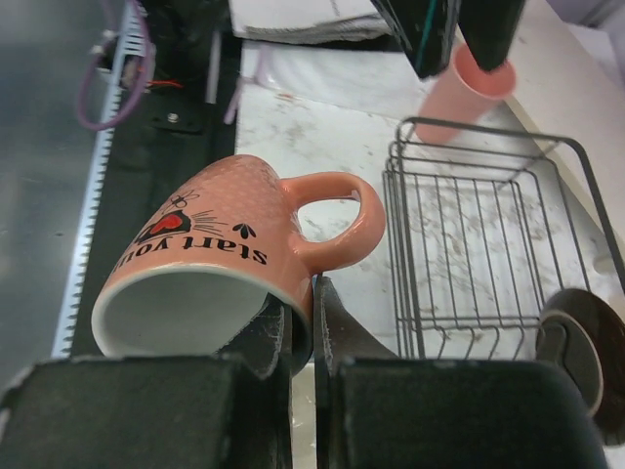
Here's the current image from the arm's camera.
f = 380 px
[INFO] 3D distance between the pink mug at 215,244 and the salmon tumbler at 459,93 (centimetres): 43.5
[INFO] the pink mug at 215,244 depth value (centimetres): 10.7
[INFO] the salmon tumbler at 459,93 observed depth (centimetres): 45.0
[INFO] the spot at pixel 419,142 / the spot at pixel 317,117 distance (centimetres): 15.4
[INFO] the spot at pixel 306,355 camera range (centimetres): 11.9
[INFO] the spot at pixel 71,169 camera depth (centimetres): 43.2
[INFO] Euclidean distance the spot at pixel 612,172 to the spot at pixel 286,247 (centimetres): 60.9
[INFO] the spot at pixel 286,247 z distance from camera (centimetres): 12.0
